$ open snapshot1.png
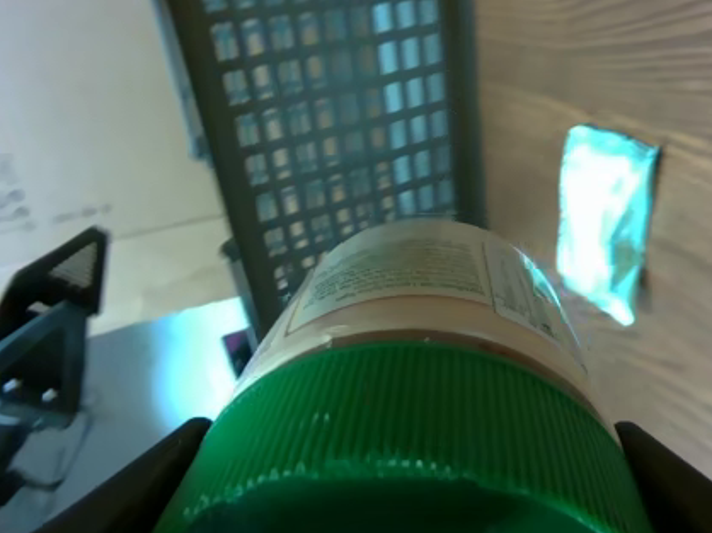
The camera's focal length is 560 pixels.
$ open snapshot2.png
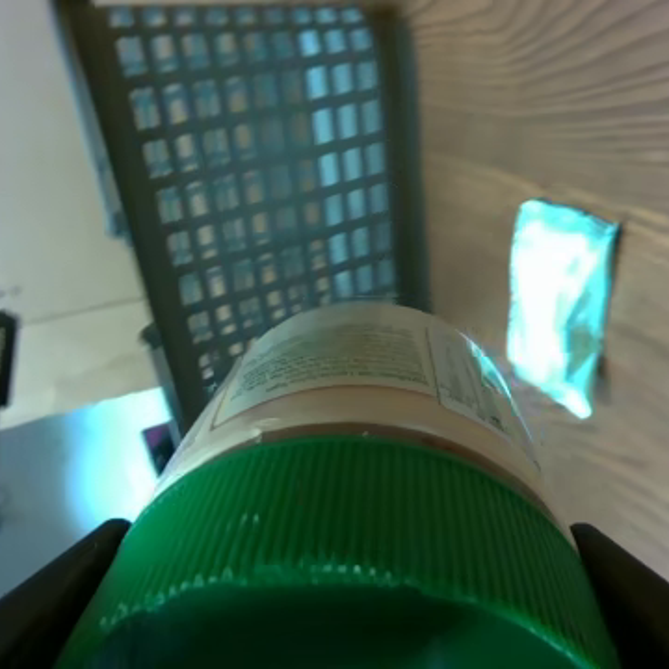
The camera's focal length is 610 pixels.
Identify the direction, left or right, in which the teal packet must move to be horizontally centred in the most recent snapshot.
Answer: left
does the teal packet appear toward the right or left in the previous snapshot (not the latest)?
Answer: right
